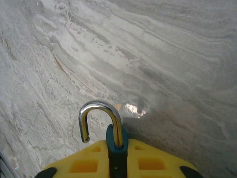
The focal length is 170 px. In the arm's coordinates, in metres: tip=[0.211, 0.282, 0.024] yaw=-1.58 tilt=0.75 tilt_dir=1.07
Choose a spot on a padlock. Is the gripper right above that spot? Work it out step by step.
Padlock: at (116, 138)
Where the gripper would land: (128, 142)
Offset right in the image ≈ 0.005 m, after correcting for the viewing angle (in raw pixels, the point is left of the landing spot)
Offset up in the image ≈ 0.010 m
Image right, in the arm's axes = (cos(yaw), sin(yaw)) = (cos(-1.58), sin(-1.58)) = (-0.009, -1.000)
Image up, in the arm's axes = (-sin(yaw), cos(yaw)) = (1.000, -0.009)
Move = offset right * image right + offset up * image up = 0.005 * (-0.009, -1.000) + 0.010 * (1.000, -0.009) = (0.010, -0.005) m
Goal = tip + move = (0.211, 0.282) + (0.010, -0.005) = (0.221, 0.277) m
Distance to move = sqrt(0.010^2 + (-0.005)^2) = 0.011 m
Lined up (within 0.02 m)? 0.011 < 0.02, so yes
